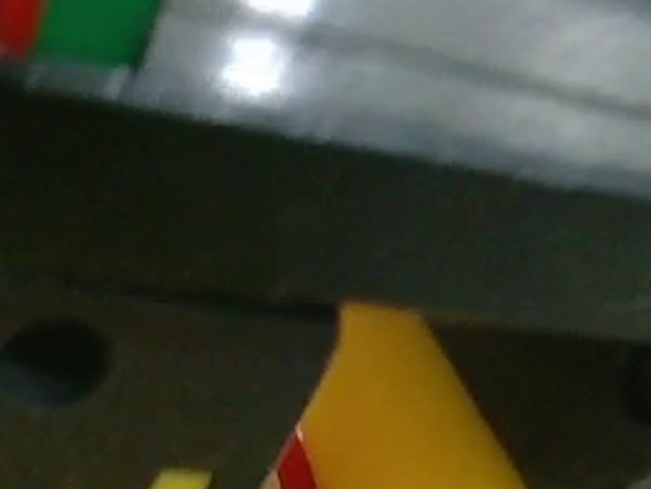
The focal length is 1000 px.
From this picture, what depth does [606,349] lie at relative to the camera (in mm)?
71

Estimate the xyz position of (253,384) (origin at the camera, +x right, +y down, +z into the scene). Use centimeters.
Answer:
(-0.4, 0.7, 5.2)

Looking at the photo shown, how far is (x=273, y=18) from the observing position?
3.6cm

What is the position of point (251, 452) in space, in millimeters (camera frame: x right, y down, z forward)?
(-4, 12, 56)

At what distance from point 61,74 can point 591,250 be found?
0.083 ft

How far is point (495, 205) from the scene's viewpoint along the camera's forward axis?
0.04m

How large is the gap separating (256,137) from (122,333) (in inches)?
0.58

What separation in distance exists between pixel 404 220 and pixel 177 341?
0.01 m

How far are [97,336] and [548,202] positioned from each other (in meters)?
0.02

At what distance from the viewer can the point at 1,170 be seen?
35 millimetres

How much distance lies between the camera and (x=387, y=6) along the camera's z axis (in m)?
0.04

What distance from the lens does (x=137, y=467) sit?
0.05 meters

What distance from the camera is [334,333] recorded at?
0.05m

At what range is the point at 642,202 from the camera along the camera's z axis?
0.05m

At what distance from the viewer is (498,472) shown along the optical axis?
0.08m

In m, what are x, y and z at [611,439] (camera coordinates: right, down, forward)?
(0.019, 0.013, 0.070)

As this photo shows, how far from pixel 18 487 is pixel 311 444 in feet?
0.21
